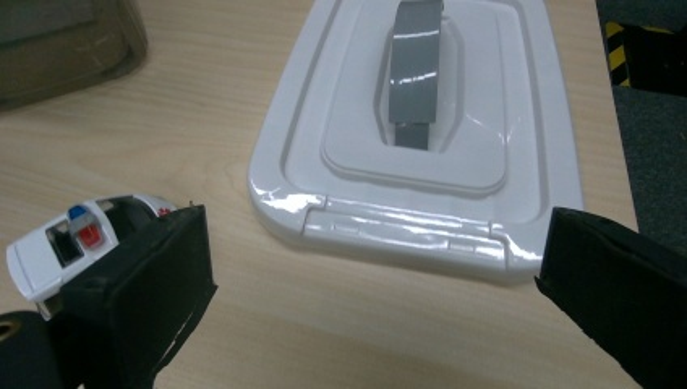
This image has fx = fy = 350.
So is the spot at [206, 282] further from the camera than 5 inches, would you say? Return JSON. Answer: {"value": false}
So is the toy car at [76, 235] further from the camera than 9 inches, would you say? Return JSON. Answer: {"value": false}
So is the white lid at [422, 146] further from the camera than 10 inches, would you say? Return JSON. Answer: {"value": false}
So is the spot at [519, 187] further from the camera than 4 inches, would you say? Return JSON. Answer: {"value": true}
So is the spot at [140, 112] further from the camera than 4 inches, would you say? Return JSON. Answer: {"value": true}
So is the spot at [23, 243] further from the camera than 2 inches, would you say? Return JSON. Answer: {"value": true}
